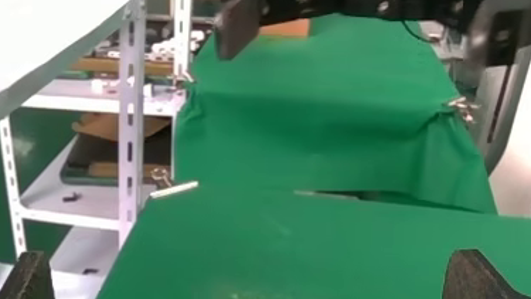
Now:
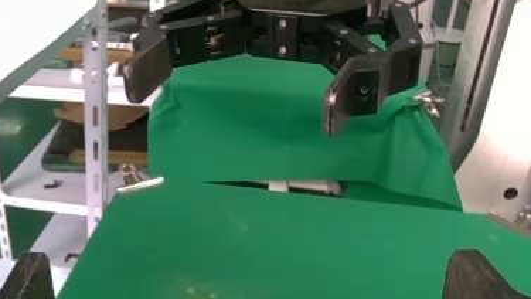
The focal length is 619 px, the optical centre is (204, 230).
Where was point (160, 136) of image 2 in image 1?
[186, 145]
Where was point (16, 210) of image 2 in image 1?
[34, 223]
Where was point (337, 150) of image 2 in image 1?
[369, 158]
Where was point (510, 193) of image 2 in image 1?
out of view
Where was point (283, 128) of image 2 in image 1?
[312, 136]
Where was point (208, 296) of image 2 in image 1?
out of view
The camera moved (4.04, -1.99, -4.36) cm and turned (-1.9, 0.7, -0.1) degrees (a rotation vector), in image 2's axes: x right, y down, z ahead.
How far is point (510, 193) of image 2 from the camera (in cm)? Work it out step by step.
In image 1: out of view, so can't triangulate
Depth by eye ≈ 192.3 cm
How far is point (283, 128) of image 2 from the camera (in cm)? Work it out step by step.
In image 1: (312, 136)
Lens distortion: small
With the camera's turn undone = (312, 136) rotated by (1.9, -0.7, 0.1) degrees = (305, 115)
Shift in x = 305 - 283 = 22 px
Pixels from centre = 305 - 204 = 101 px
Depth = (focal length · move right - pixels from centre · move ahead) / shift = (619 · 4.04 - 101 · (-4.36)) / 22 = (2500.76 - (-440.36)) / 22 = 2941.12 / 22 = 133.7 cm
